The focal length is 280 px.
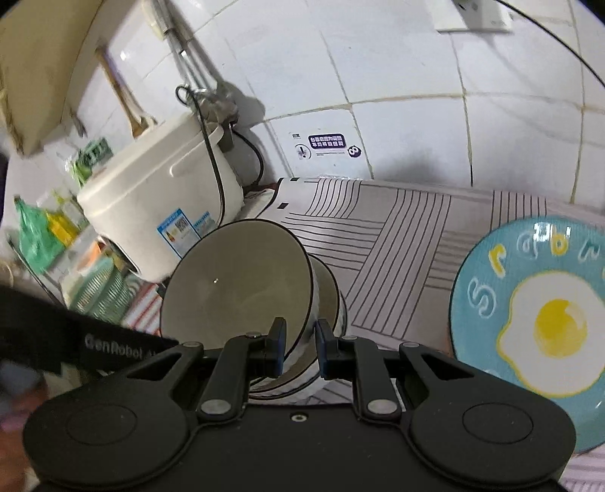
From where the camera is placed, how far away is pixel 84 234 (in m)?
1.163

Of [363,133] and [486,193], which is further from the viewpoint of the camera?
[363,133]

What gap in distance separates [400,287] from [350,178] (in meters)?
0.222

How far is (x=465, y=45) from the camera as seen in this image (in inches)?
7.29

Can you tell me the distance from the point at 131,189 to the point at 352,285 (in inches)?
11.67

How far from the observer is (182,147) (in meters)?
0.351

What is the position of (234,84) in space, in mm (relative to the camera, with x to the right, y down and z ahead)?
(-103, -279, 384)

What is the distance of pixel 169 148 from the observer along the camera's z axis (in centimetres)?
33.8

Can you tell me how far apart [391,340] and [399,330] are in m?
0.011

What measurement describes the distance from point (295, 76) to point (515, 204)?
0.327 m

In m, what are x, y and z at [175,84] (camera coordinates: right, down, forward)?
(-0.241, -0.339, 0.436)

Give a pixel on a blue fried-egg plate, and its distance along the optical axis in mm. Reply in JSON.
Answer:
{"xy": [529, 322], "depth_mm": 157}

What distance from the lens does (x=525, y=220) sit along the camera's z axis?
0.187 m

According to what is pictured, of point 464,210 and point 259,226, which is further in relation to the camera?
point 464,210

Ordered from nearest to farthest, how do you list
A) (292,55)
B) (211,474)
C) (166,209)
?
(211,474) → (292,55) → (166,209)

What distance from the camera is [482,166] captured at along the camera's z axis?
282 millimetres

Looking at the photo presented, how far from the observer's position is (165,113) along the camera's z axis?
0.520 meters

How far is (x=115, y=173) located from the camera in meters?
0.296
